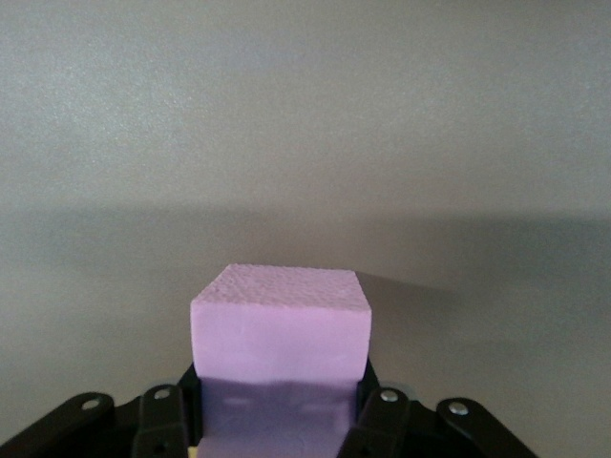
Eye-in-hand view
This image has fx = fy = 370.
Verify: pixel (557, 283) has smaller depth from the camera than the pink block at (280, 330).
Nope.

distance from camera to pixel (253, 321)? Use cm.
Around 11.6 cm.

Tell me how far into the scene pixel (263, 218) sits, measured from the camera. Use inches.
Around 6.8 in.

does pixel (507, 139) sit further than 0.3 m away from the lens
Nope.

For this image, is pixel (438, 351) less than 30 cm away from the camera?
Yep.

